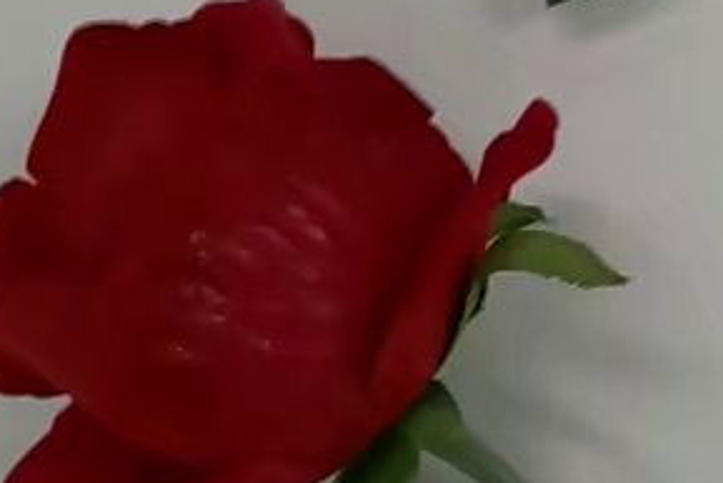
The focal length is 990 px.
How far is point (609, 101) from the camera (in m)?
0.175
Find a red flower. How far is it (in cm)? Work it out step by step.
Location: (221, 261)
Opposite edges: (11, 180), (408, 403)
Apparent span = √((408 - 11)² + (403 - 180)²) = 455 px
Real span ≈ 5.3 cm
Distance from the camera = focal length · real span / apparent span = 990 · 5.3 / 455 = 11.5 cm
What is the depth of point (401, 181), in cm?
12.0
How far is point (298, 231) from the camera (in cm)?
11.1
